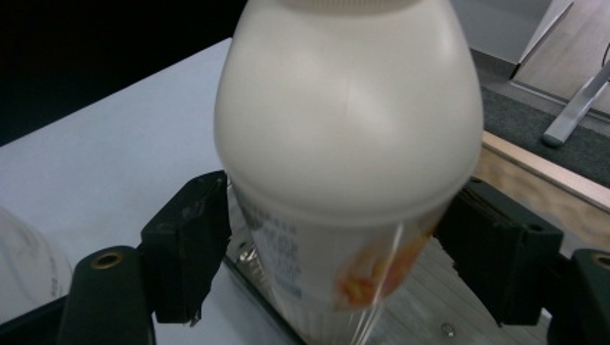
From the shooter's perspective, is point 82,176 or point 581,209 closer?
point 581,209

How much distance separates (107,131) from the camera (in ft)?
1.034

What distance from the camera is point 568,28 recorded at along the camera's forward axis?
5.334ft

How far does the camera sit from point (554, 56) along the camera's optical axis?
147.4 centimetres

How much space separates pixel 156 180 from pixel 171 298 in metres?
0.228

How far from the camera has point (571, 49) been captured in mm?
1503

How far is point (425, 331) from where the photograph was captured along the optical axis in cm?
19.0

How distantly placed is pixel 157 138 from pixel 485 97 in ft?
4.569

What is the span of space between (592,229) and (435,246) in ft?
0.284

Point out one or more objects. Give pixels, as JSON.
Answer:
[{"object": "cream pump bottle", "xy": [346, 144]}]

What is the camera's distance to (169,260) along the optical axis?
6.9cm

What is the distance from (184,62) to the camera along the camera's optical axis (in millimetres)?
390

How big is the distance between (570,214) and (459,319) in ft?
0.287

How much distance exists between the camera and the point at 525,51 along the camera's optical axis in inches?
51.45

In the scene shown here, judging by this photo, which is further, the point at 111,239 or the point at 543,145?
the point at 543,145

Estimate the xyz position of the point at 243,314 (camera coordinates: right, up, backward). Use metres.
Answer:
(-0.039, -0.092, -0.201)

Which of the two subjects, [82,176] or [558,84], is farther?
[558,84]

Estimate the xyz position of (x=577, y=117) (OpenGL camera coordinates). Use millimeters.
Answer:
(1025, 206, -1165)
